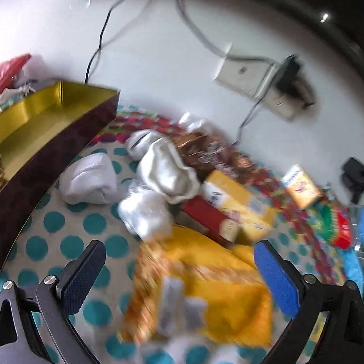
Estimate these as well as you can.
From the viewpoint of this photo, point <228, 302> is 0.105 meters away.
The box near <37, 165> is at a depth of 0.128 meters.
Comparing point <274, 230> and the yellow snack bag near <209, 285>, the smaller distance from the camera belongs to the yellow snack bag near <209, 285>.
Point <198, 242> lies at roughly 0.144 meters from the camera.
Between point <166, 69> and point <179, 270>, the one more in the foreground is point <179, 270>.
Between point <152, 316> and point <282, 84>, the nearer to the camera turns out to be point <152, 316>.
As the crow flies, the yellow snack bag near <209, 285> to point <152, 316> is 0.048 meters.
